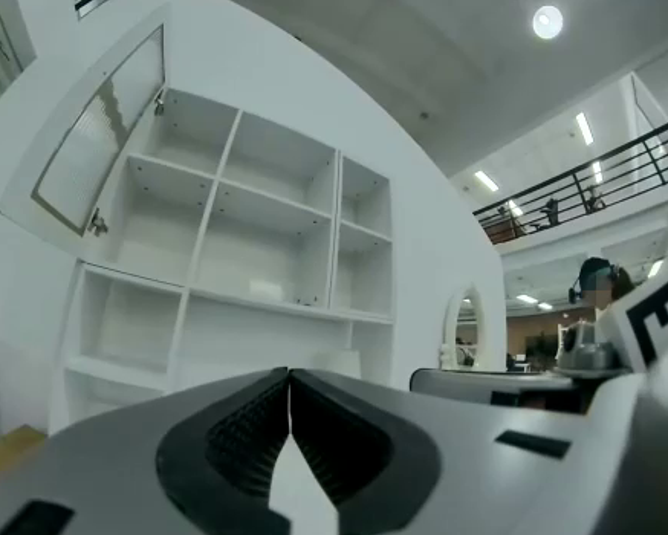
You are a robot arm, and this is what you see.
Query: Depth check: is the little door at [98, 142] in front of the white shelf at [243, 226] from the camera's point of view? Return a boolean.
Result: True
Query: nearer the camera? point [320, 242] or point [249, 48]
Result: Point [320, 242]
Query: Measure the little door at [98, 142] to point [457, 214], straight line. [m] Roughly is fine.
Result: 2.25 m
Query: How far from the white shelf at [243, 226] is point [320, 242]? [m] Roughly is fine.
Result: 0.31 m
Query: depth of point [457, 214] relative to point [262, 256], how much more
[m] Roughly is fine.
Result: 1.03 m
